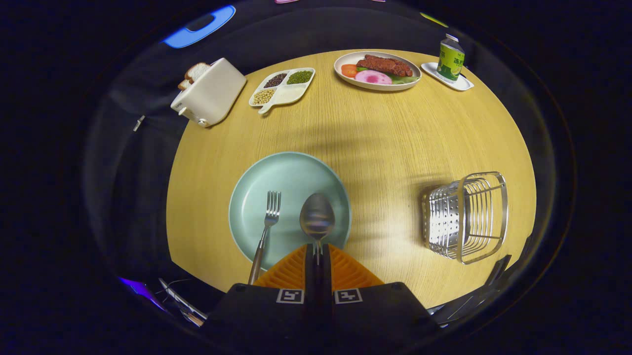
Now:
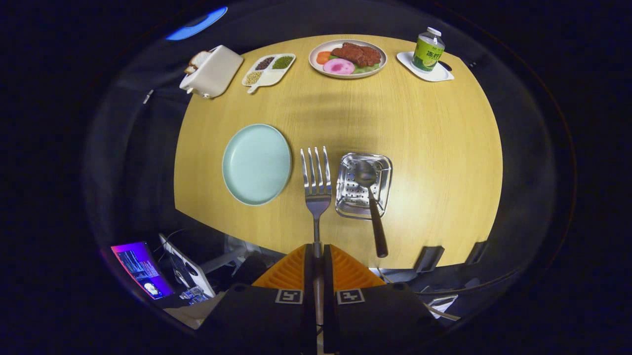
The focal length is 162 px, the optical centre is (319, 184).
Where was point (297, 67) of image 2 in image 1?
[320, 82]
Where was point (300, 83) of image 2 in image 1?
[330, 98]
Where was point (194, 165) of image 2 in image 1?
[189, 214]
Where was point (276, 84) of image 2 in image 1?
[297, 101]
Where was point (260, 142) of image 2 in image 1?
[289, 178]
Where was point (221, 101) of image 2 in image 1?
[221, 130]
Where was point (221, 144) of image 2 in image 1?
[225, 184]
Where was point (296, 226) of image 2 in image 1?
hidden
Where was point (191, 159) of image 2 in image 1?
[185, 204]
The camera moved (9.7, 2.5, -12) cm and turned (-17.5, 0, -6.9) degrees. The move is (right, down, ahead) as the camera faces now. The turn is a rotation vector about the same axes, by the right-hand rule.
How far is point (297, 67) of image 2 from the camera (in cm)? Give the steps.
Match in image 1: (320, 82)
Lens distortion: too large to triangulate
Depth by eye ≈ 33.2 cm
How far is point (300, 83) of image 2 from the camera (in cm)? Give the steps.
Match in image 1: (330, 98)
Lens distortion: too large to triangulate
Depth by eye ≈ 33.2 cm
